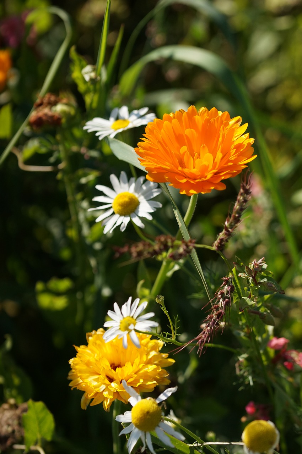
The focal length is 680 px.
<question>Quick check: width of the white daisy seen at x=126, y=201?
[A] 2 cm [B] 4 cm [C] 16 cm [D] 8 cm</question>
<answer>[B] 4 cm</answer>
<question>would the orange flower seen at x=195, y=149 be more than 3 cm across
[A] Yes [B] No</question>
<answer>[A] Yes</answer>
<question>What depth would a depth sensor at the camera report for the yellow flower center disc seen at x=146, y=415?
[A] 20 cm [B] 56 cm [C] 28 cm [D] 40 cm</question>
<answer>[C] 28 cm</answer>
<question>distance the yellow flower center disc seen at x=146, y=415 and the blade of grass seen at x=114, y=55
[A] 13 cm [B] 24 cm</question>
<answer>[B] 24 cm</answer>
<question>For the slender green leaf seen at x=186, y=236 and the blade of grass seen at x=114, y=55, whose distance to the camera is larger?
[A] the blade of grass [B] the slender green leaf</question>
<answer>[A] the blade of grass</answer>
